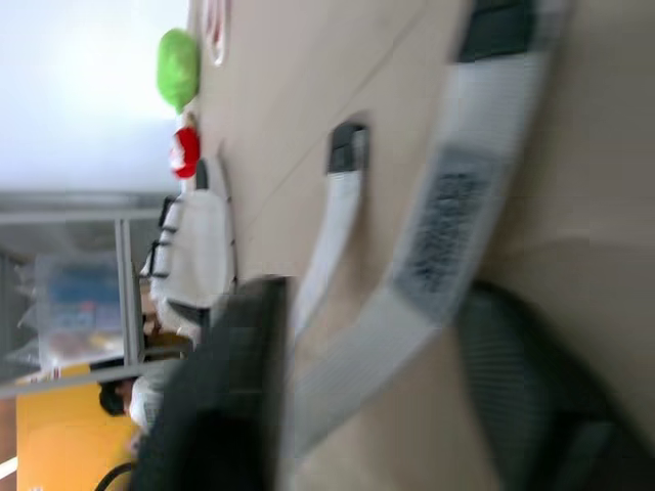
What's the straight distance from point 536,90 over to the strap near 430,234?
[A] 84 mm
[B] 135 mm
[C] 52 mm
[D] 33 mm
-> D
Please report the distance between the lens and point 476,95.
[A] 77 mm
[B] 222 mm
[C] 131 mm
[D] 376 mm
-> A
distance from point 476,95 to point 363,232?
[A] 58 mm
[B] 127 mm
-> A
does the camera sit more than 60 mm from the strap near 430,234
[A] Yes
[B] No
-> A
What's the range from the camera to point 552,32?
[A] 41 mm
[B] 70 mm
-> B
